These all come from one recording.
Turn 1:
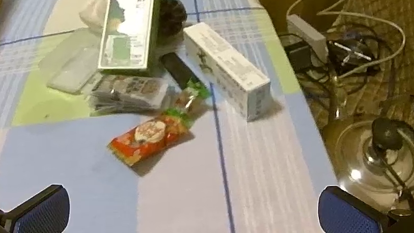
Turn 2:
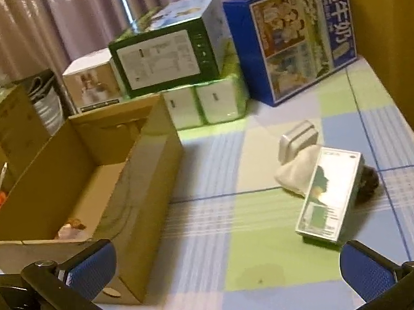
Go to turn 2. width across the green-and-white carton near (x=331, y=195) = 5.9 cm
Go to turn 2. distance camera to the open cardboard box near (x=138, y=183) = 45.0 cm
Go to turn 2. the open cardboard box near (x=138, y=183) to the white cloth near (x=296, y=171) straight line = 21.5 cm
